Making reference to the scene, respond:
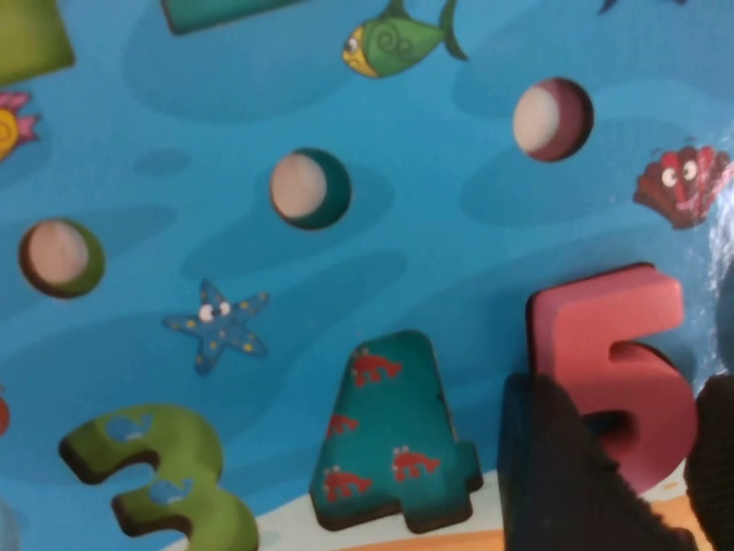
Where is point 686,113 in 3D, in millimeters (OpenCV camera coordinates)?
(51, -27, 112)

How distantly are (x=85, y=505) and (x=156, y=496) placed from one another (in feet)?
0.04

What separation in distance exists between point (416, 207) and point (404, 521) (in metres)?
0.06

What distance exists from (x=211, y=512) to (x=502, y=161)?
0.259 ft

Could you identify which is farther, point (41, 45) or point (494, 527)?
point (494, 527)

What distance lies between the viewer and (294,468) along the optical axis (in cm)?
12.4

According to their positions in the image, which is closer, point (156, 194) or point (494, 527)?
point (156, 194)

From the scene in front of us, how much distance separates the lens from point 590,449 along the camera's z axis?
86mm

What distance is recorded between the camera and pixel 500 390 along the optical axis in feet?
0.40

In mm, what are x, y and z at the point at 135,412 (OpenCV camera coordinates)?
(-39, 22, 119)

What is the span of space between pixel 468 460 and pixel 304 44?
0.08 meters

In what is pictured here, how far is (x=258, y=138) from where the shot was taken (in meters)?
0.11

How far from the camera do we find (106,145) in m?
0.11

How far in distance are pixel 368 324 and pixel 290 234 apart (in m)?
0.02

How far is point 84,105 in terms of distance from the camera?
10.5 centimetres

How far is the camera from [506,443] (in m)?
0.12

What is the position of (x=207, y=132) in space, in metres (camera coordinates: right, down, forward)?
(-0.025, -0.023, 0.108)

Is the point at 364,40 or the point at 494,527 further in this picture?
the point at 494,527

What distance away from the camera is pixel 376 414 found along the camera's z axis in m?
0.12

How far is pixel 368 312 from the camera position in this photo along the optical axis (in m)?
0.12

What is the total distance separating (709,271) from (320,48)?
0.245ft
